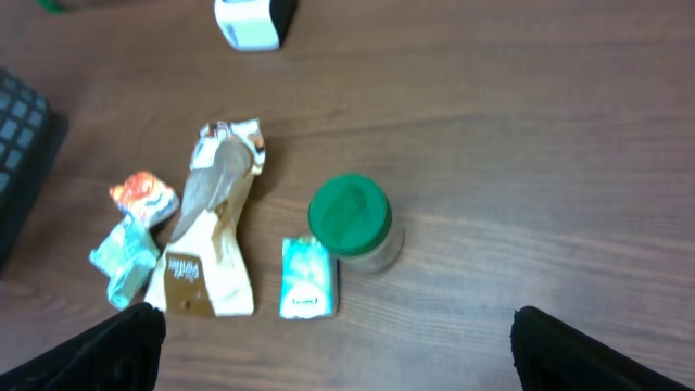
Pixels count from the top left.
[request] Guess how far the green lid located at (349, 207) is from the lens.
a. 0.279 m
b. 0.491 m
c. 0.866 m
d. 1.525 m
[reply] a. 0.279 m
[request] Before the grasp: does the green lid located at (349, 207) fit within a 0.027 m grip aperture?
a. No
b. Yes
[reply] a. No
